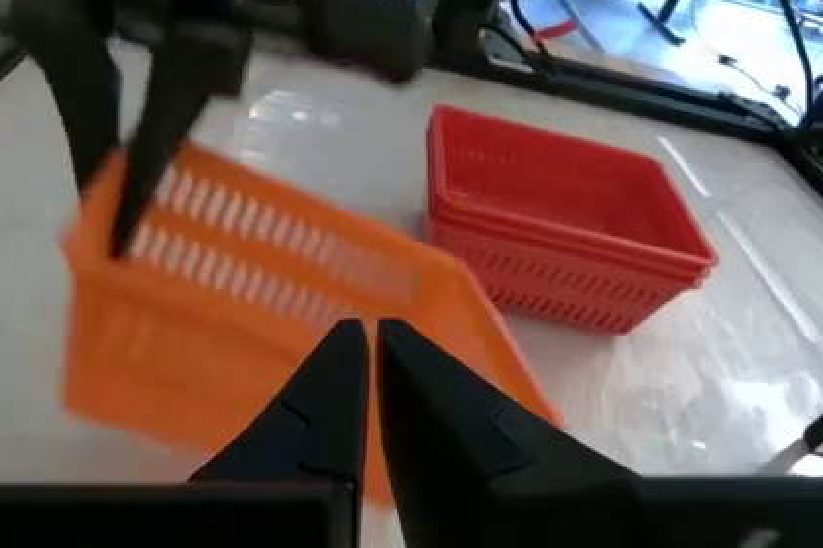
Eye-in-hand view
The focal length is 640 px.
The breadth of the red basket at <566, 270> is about 15 centimetres.
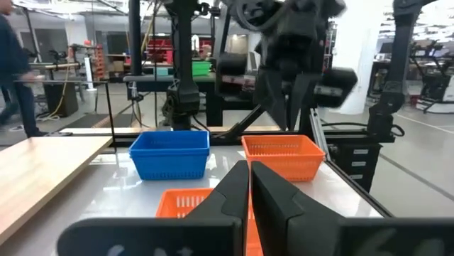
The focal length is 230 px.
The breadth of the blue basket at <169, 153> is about 14 centimetres.
